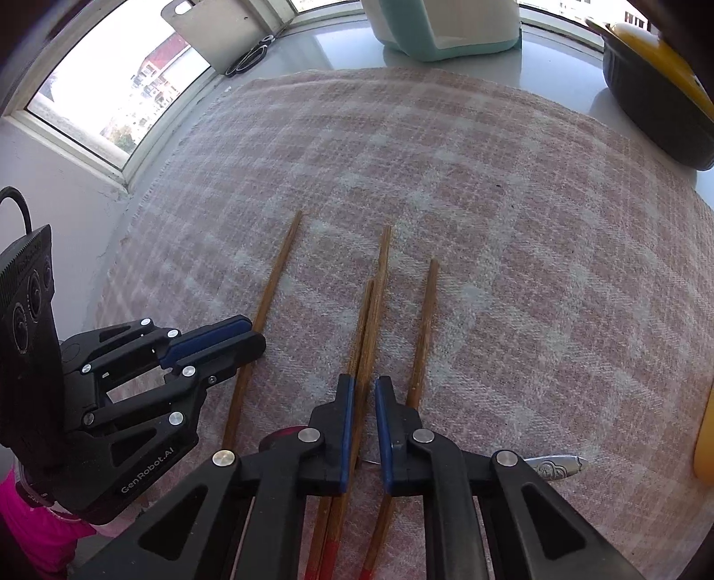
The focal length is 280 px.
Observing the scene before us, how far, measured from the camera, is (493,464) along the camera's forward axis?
2.44 inches

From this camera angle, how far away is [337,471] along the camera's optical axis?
67 millimetres

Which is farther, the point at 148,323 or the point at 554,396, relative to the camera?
the point at 148,323

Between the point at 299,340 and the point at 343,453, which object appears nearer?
the point at 343,453

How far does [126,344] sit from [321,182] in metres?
0.161

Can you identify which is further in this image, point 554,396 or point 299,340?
point 299,340

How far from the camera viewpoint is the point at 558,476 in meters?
0.089

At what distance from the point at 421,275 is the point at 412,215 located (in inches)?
1.42

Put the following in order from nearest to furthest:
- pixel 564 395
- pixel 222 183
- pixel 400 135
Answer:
pixel 564 395 → pixel 400 135 → pixel 222 183

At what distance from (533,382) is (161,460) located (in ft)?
0.537

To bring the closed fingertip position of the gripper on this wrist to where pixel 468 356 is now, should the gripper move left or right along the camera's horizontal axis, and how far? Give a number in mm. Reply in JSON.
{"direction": "right", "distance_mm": 49}

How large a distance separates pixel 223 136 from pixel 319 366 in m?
0.283

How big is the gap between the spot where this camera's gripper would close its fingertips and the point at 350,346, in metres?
0.021

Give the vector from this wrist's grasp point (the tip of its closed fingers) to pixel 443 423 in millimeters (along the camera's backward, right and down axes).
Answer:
(13, 38, 16)

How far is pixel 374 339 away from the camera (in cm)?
13.5

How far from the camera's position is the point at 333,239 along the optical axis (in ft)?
0.511

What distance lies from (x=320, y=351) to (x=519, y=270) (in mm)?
111

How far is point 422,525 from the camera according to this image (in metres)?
0.105

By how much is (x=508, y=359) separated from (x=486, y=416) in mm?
28

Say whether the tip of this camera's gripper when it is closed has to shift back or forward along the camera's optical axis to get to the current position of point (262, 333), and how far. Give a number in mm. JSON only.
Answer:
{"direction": "forward", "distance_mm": 29}

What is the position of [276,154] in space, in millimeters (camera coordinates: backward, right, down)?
(-194, -69, -130)

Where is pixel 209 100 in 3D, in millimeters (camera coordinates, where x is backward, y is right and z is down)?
(-311, -254, -357)

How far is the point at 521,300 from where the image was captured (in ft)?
0.379

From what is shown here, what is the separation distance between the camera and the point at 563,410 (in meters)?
0.097

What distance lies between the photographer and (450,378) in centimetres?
12.0

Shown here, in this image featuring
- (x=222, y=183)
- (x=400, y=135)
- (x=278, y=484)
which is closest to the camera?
(x=278, y=484)

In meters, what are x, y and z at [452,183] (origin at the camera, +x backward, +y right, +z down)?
(-0.139, 0.053, -0.073)
